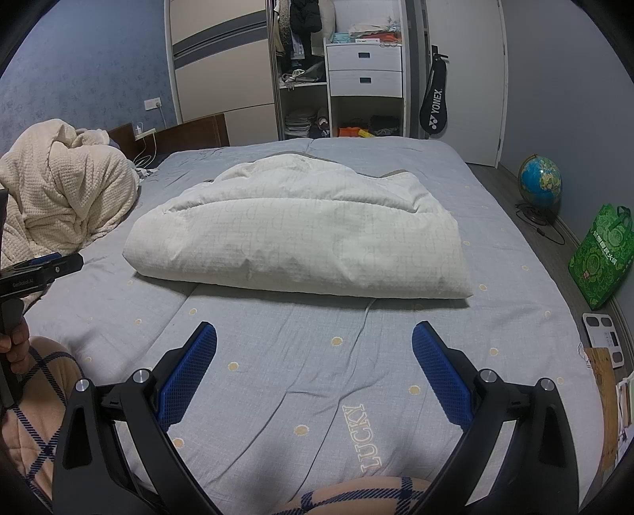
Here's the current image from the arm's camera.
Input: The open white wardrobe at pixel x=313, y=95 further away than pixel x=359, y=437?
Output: Yep.
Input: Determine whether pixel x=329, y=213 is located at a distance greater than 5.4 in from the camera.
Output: Yep.
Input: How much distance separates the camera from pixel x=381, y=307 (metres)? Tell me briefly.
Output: The camera is separated from pixel x=381, y=307 by 0.306 m.
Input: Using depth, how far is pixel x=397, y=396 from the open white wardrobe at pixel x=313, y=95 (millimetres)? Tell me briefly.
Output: The estimated distance from the open white wardrobe at pixel x=313, y=95 to pixel x=397, y=396 is 2037 mm.
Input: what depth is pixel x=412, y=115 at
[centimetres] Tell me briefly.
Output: The estimated depth of pixel x=412, y=115 from the camera is 166.7 cm.
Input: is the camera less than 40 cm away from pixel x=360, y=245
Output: Yep.
